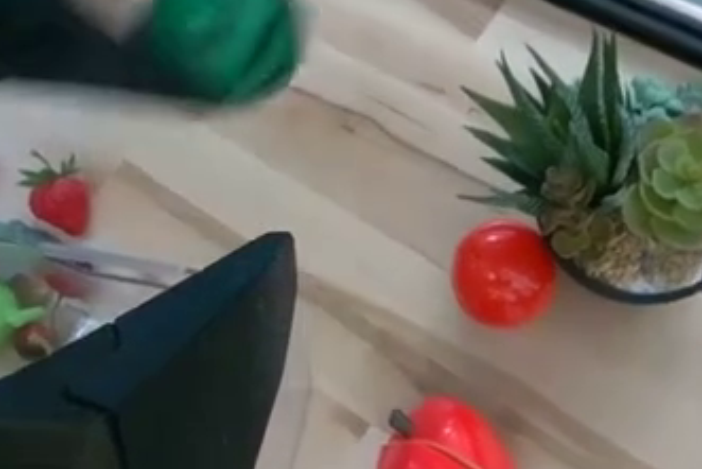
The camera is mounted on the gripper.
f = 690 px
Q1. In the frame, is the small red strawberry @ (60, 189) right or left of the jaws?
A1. left

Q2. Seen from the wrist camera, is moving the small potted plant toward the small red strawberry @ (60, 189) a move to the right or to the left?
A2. left

